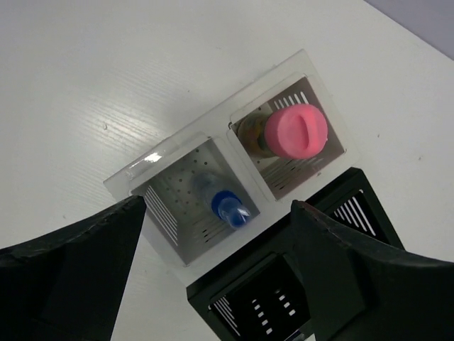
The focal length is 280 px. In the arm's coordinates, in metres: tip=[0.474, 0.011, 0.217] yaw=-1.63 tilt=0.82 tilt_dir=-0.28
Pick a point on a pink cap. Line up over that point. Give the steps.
Pink cap: pixel (296, 128)
Spot straight below the gripper: (188, 174)
Gap right in the image ~ 0.069 m
Gap up in the image ~ 0.044 m
Image right, in the arm's axes = (cos(yaw), sin(yaw)) = (cos(-1.63), sin(-1.63)) = (-0.059, -0.998)
Image up, in the arm's axes = (-sin(yaw), cos(yaw)) = (0.998, -0.059)
Move = gap right * image right + gap up * image up = 0.069 * (-0.059, -0.998) + 0.044 * (0.998, -0.059) = (0.040, -0.071) m
Goal = tip + move = (0.474, 0.011) + (0.040, -0.071) = (0.514, -0.060) m
Distance to move = sqrt(0.040**2 + (-0.071)**2) = 0.081 m
Lined up to begin with (within 0.02 m)? 0.081 >= 0.02, so no
